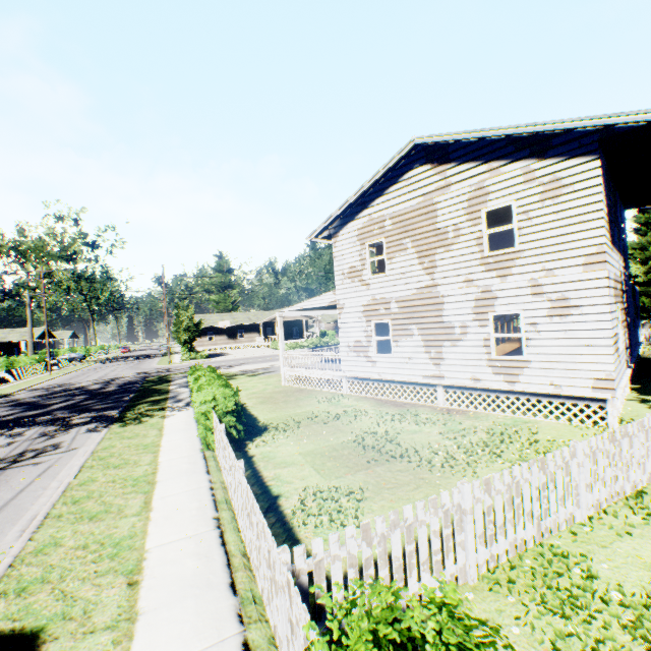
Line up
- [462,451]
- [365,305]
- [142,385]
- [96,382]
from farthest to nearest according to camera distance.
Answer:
[96,382], [142,385], [365,305], [462,451]

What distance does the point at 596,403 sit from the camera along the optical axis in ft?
30.4

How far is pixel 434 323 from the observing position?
41.1ft

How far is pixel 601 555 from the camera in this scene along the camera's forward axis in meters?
4.57

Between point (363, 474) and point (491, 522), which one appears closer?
point (491, 522)

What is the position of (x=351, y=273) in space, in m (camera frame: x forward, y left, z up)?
(15.37, -1.22, 2.47)

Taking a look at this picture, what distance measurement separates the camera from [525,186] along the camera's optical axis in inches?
399

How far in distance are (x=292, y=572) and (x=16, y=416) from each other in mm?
20158

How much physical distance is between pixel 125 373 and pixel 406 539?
35.2m

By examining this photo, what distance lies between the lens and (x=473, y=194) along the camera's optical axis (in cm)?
1124

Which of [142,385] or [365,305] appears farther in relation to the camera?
[142,385]

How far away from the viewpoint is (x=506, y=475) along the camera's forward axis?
457 cm

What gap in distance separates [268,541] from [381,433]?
6.87 meters

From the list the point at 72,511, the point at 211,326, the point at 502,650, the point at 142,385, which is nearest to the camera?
the point at 502,650

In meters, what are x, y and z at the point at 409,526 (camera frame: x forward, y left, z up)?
(3.87, -1.00, -2.39)

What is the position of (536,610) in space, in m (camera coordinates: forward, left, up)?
(3.80, -2.47, -3.34)

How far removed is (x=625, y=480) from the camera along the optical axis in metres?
5.83

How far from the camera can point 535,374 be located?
10.2 meters

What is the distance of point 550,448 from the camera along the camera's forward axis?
817 centimetres

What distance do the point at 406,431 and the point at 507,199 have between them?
26.6 feet

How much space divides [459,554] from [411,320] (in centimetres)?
976

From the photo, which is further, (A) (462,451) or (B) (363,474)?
(A) (462,451)

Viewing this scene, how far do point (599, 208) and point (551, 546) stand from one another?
28.7ft
